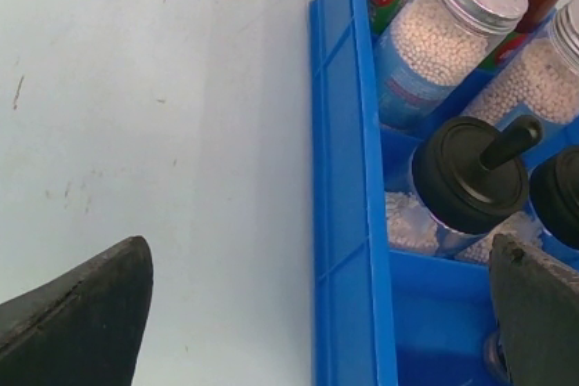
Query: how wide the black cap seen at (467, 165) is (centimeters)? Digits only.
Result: 6.6
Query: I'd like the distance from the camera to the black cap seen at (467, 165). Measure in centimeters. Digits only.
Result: 31.4
